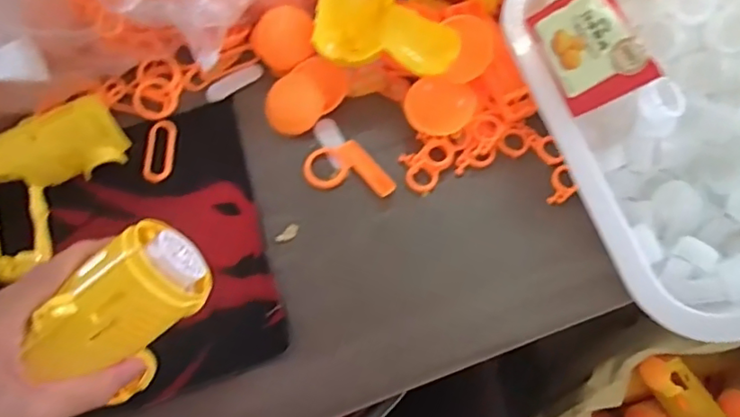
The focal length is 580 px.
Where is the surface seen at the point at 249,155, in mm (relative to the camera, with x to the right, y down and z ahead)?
(-99, -44, 500)

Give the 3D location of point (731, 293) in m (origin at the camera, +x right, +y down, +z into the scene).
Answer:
(0.232, 0.055, 0.351)

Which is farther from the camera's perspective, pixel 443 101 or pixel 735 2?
pixel 443 101

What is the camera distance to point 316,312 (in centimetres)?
44.6

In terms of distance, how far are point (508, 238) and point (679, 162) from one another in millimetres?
137

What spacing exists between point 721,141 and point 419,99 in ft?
0.731

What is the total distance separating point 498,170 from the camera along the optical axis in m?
0.465

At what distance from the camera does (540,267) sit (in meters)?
0.436

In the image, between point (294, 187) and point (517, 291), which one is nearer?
point (517, 291)

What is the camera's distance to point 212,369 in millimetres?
446

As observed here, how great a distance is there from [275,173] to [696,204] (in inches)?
12.75

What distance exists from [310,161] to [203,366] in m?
0.177

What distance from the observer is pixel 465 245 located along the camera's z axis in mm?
455

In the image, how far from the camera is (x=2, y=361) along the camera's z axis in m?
0.309

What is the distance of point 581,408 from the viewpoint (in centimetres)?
65.1

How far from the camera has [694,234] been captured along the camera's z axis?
1.254 ft

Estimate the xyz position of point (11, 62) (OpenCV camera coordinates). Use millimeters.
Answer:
(-282, -117, 493)

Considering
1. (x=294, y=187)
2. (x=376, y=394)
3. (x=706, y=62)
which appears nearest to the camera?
(x=706, y=62)

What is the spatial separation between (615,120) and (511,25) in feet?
0.332

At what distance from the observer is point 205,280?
362 mm

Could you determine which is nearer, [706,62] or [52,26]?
[706,62]

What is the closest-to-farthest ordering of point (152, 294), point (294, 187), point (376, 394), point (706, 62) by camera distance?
point (152, 294)
point (706, 62)
point (376, 394)
point (294, 187)

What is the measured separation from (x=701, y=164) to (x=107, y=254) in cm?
38.4
